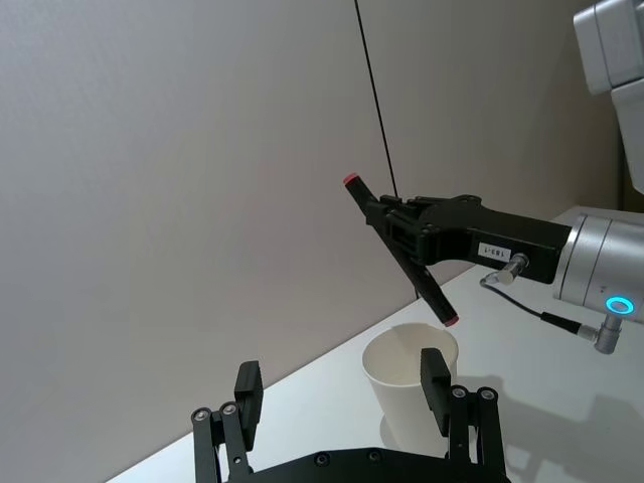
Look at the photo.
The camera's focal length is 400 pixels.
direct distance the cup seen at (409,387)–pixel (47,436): 38 cm
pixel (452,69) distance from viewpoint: 57 cm
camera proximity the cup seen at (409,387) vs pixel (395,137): The cup seen at (409,387)
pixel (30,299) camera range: 38 cm
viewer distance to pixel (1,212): 36 cm
